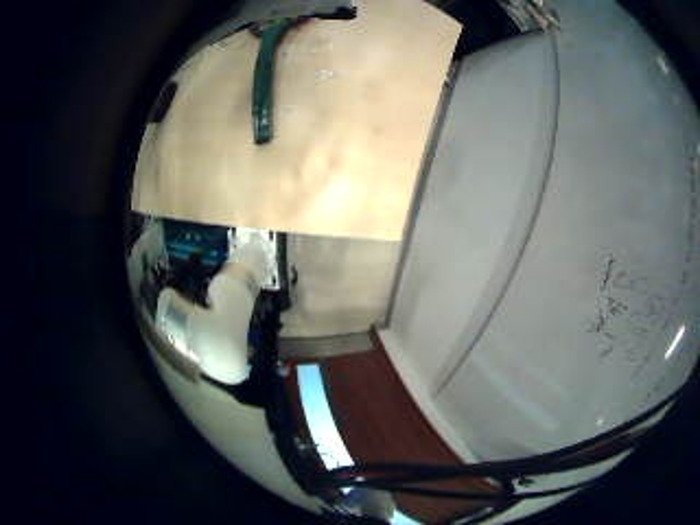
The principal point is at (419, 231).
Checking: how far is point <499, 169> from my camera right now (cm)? 70.1 cm
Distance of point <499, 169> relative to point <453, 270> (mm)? 579 mm
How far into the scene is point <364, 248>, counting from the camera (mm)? 1215 mm
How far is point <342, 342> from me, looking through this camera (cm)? 129.8 cm
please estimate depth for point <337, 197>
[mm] 336 mm
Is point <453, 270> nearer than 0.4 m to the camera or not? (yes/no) no
